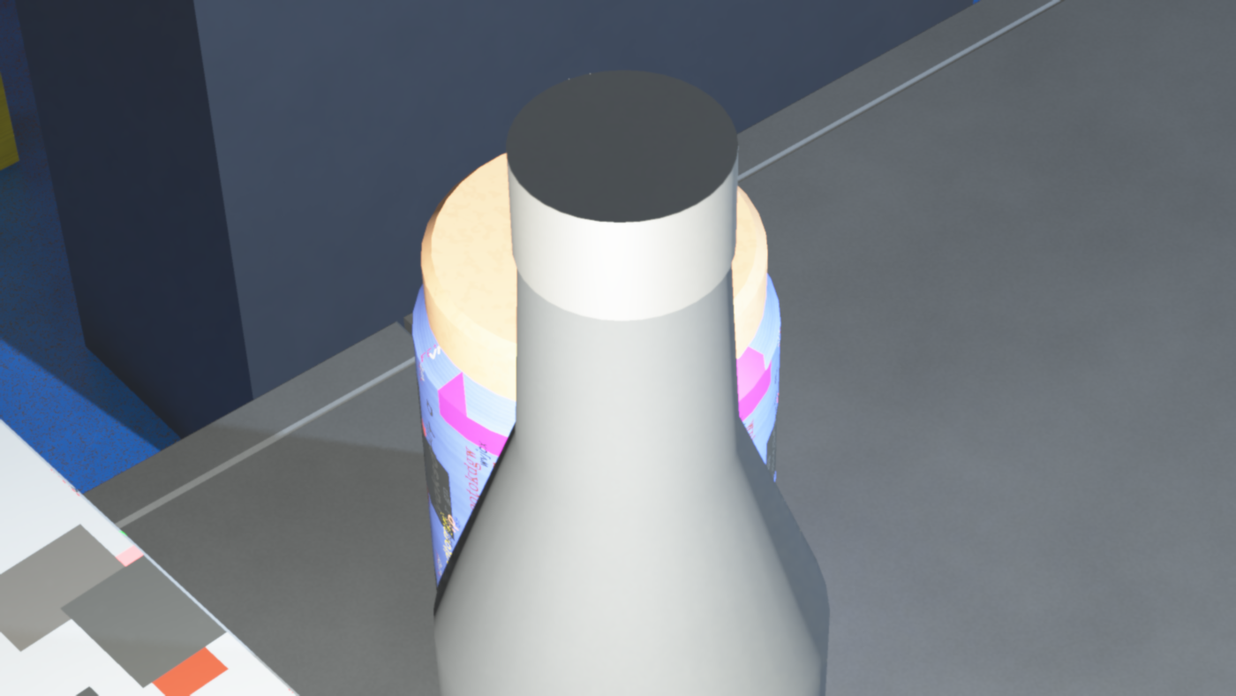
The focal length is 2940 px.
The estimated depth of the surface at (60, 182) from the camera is 250cm.
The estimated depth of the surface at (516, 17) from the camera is 235cm.
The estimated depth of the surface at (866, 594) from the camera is 63cm.
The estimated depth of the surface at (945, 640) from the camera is 62cm.
